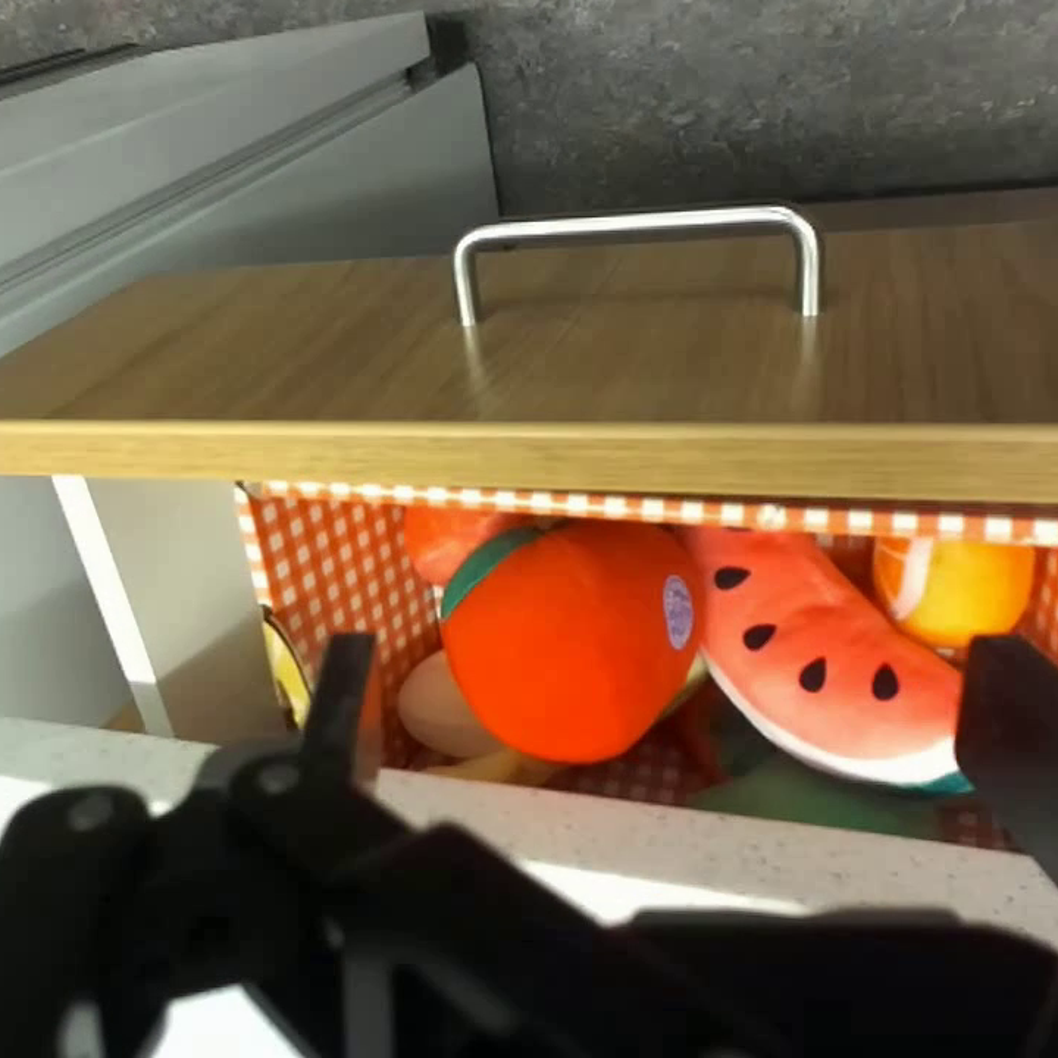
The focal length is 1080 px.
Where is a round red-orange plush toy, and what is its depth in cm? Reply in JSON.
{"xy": [572, 597], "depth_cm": 31.0}
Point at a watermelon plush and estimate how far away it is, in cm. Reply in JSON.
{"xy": [845, 692], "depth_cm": 29.9}
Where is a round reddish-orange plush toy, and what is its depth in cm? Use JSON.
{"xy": [447, 534], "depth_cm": 36.4}
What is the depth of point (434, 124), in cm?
94.5
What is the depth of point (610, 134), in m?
1.038
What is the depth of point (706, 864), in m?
0.278
